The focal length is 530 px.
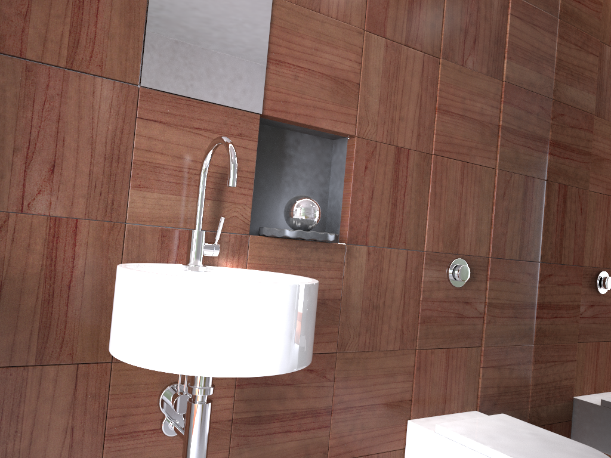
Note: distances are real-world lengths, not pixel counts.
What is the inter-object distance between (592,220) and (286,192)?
1.13 metres

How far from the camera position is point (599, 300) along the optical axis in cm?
184

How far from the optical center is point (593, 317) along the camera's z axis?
72.8 inches

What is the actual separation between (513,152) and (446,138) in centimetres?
34

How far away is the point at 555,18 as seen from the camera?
6.73 ft

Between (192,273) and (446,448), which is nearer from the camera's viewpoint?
(192,273)

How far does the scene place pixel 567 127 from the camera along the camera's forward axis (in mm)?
1994

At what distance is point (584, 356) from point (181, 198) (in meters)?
1.50

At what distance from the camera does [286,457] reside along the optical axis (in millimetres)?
1455

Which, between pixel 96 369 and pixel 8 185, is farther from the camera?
pixel 96 369

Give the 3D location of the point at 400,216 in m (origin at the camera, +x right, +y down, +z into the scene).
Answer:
(0.30, -0.04, 1.66)

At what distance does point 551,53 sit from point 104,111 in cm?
170

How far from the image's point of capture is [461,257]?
1.81 meters

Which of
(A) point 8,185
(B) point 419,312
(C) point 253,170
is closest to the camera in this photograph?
(A) point 8,185

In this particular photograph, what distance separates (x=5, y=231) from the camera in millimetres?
1082

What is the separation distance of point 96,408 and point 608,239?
1686mm

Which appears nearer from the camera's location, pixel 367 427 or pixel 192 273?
pixel 192 273

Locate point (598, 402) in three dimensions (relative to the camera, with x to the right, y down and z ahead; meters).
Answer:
(1.00, 0.59, 1.81)

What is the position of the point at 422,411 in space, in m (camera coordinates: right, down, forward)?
(0.38, 0.59, 1.72)

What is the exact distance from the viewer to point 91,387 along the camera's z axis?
1.18m

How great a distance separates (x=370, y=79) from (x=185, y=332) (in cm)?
100

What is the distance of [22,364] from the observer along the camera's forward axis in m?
1.10

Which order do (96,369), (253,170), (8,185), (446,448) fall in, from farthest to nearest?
(446,448) > (253,170) > (96,369) > (8,185)
